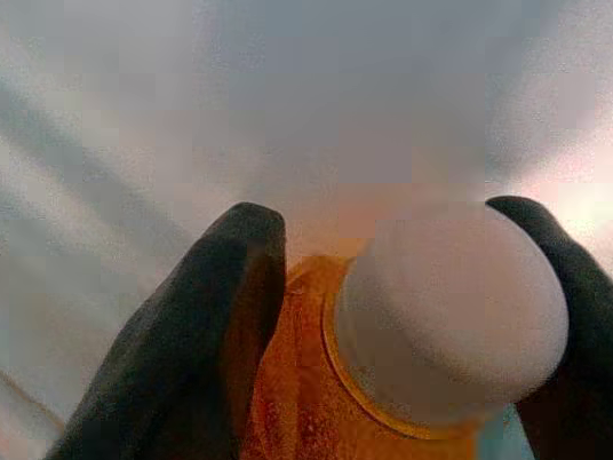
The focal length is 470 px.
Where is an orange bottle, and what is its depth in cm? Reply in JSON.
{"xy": [315, 430], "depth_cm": 7.4}
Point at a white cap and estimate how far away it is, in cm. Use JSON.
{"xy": [453, 310], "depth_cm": 6.0}
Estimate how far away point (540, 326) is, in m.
0.060
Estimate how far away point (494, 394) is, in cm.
5.9
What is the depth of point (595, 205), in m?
0.108
